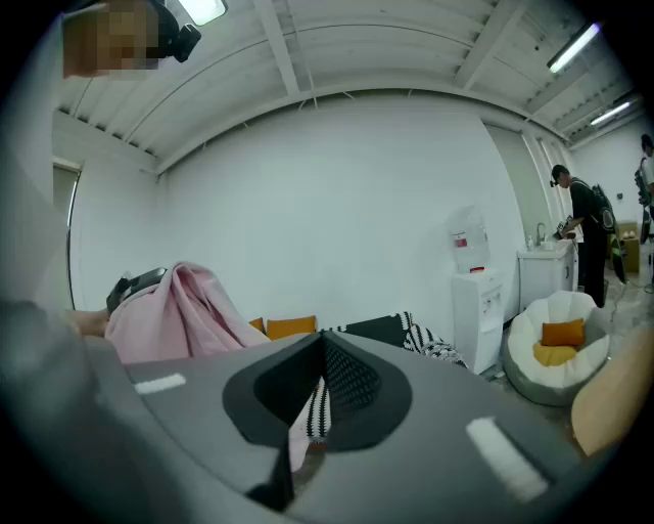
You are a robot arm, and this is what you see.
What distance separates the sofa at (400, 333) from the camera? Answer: 45.5 inches
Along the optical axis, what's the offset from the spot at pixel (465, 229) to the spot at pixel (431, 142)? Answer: 9.5 inches
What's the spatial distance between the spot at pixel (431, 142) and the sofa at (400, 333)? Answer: 74.7 inches
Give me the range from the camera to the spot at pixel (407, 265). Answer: 48.3 inches
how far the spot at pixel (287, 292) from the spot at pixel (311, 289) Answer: 8.6 inches
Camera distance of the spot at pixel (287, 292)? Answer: 52.9 inches
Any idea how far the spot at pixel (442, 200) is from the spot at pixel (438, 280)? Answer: 29.7 inches
